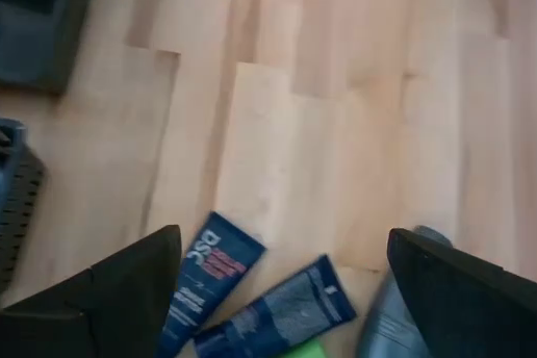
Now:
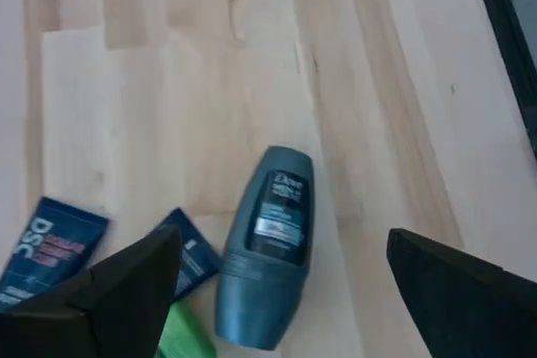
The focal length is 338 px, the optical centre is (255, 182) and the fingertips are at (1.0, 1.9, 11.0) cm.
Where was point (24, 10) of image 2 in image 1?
[225, 37]
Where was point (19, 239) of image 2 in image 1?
[191, 245]
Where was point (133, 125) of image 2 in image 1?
[301, 168]
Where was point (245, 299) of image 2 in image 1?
[388, 356]
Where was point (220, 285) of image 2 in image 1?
[366, 339]
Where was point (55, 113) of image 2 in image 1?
[236, 139]
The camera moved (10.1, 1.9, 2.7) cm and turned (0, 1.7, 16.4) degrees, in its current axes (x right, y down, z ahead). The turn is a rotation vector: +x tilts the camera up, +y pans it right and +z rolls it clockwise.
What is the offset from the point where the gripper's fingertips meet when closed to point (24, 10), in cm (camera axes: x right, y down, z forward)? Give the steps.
Match in image 1: (225, 37)
Lens distortion: small
Without the rotation = (225, 37) rotated by (0, -1.7, -16.4) degrees = (175, 52)
Shift in x = 175 - 24 = 151 px
Pixels from centre = 175 - 255 = -80 px
Depth = (focal length × move right - pixels from centre × move ahead) / shift = (338 × 10.1 - (-80) × 2.7) / 151 = (3413.8 - (-216)) / 151 = 3629.8 / 151 = 24.0 cm
Right of the camera ≈ -16.7 cm
Down from the camera ≈ -12.3 cm
From the fingertips = (right, down, depth) - fingertips = (-16.7, -12.3, 24.0) - (1.0, 1.9, 11.0) = (-17.7, -14.2, 13.0) cm
Would the fingertips close on that exact spot? no
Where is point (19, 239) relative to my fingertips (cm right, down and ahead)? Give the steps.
Match in image 1: (191, 245)
Lens distortion: small
Without the rotation = (191, 245) rotated by (0, -1.7, -16.4) degrees = (201, 262)
Shift in x = 201 - 19 = 182 px
Pixels from centre = 201 - 255 = -54 px
Depth = (focal length × move right - pixels from centre × move ahead) / shift = (338 × 10.1 - (-54) × 2.7) / 182 = (3413.8 - (-145.8)) / 182 = 3559.6 / 182 = 19.6 cm
Right of the camera ≈ -13.9 cm
Down from the camera ≈ 3.4 cm
From the fingertips = (right, down, depth) - fingertips = (-13.9, 3.4, 19.6) - (1.0, 1.9, 11.0) = (-14.9, 1.5, 8.6) cm
Would the fingertips close on that exact spot? no
